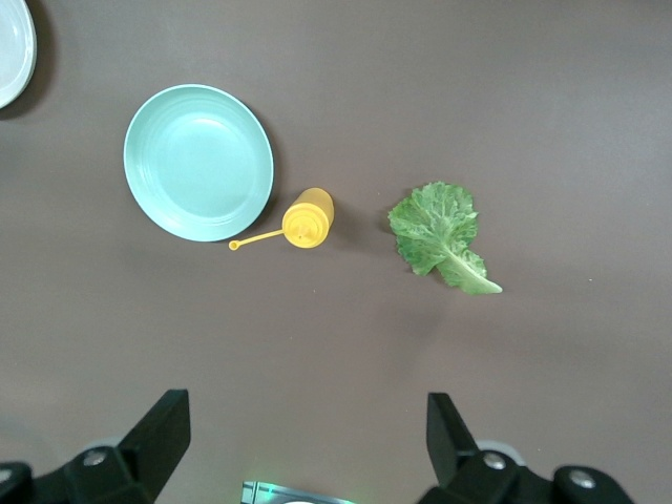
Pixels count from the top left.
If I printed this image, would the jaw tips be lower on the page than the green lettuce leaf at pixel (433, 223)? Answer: Yes.
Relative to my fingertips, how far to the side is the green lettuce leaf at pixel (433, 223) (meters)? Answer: Roughly 0.137 meters right for the green lettuce leaf at pixel (433, 223).
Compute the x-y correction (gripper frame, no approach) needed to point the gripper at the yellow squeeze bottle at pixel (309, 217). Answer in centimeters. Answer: In the gripper's own frame, pointing the fingers straight at the yellow squeeze bottle at pixel (309, 217) calls for a shift of 1.6 centimeters left and 6.7 centimeters up.
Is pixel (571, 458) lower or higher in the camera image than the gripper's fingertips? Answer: In the camera image, pixel (571, 458) appears lower than the gripper's fingertips.
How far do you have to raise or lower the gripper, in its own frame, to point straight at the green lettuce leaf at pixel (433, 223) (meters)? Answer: The up/down offset of the green lettuce leaf at pixel (433, 223) from the tool axis, in the tool frame, is 0.057 meters up.
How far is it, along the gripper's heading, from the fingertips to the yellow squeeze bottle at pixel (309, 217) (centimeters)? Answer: It's 25.3 centimeters.
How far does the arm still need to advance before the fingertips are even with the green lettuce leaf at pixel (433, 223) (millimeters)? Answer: 372 millimeters along the approach axis.
